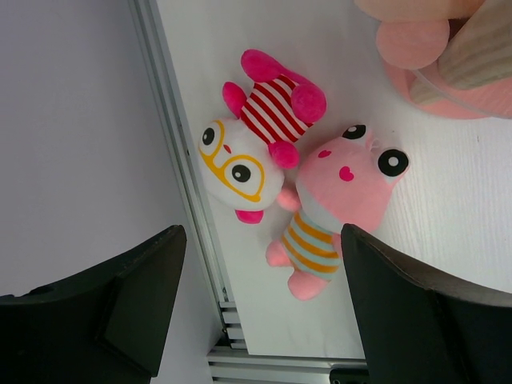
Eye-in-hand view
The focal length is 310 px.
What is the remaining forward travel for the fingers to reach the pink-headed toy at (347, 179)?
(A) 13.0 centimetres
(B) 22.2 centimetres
A
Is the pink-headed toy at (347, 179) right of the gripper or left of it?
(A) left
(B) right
B
